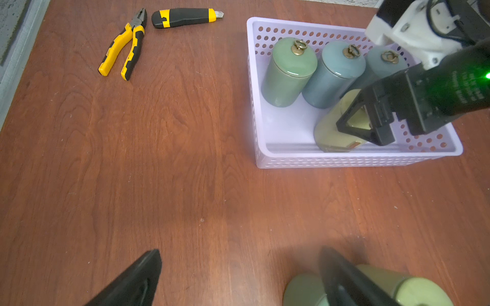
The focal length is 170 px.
> My hand camera: how far up or down to the green canister at 293,63 from my aim? Answer in a sentence.
Offset is 9.0 cm up.
> I need to line up with the green canister at 293,63. How far sideways? Tell me briefly.
8.5 cm to the right, approximately.
> From where this photo was taken, how far away is the basket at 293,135? Tell me briefly.
Estimated at 33.8 cm.
> Operator check: the basket left or right of TCP? Tell me briefly.
The basket? right.
> Looking down the gripper's axis, how far ahead of the tips is the green canister at 293,63? Tell me briefly.
Roughly 25.0 cm ahead of the tips.
